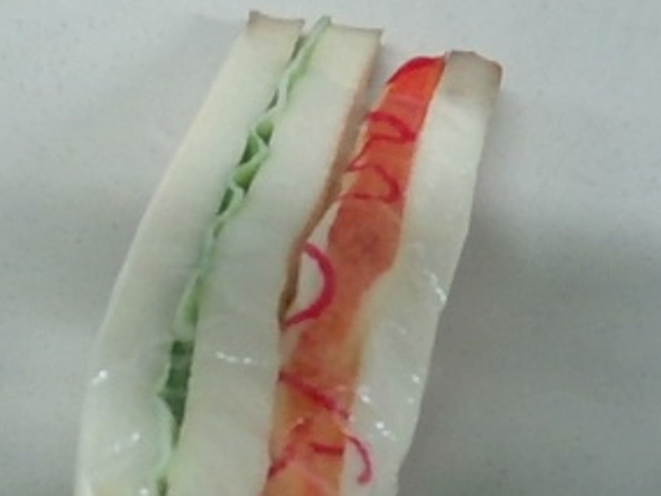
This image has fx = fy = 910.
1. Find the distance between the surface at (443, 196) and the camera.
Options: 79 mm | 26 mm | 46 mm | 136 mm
136 mm
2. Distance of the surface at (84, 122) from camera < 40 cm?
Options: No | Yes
Yes
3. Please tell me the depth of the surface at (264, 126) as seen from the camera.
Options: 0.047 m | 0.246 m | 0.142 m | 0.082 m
0.142 m
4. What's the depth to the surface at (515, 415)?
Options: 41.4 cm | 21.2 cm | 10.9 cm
21.2 cm
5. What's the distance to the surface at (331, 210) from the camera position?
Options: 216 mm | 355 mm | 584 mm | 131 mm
131 mm
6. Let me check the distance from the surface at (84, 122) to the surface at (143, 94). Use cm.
1.4 cm
